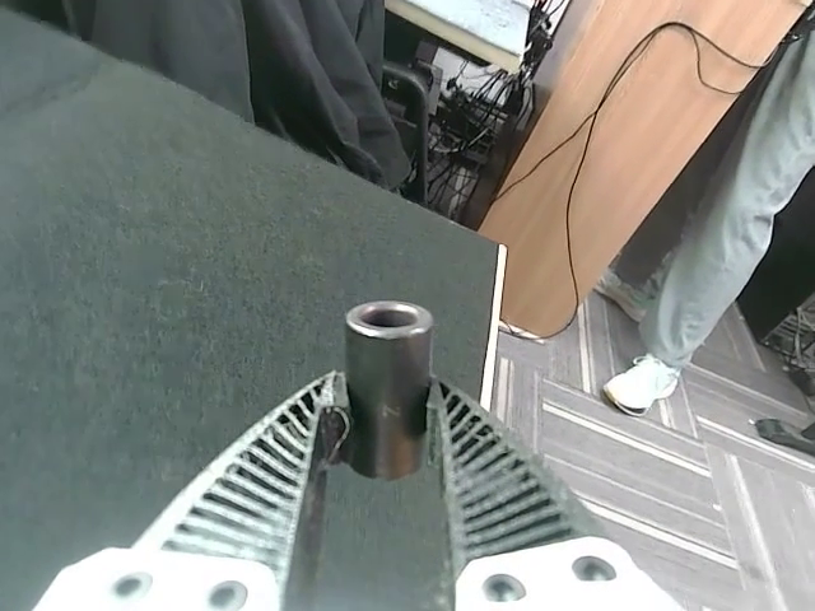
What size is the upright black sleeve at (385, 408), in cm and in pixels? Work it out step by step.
Real span ~ 4.0 cm
Endpoints: (383, 477), (390, 301)
Span in the image = sqrt((390 - 383)**2 + (477 - 301)**2) = 176 px
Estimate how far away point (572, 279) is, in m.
1.500
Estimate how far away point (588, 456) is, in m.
1.325
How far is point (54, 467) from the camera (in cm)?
21.3
